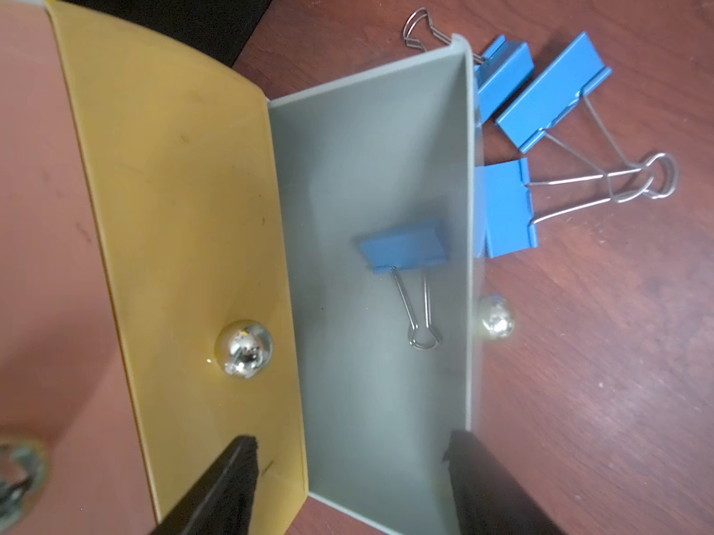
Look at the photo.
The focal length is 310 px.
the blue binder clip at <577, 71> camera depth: 16 cm
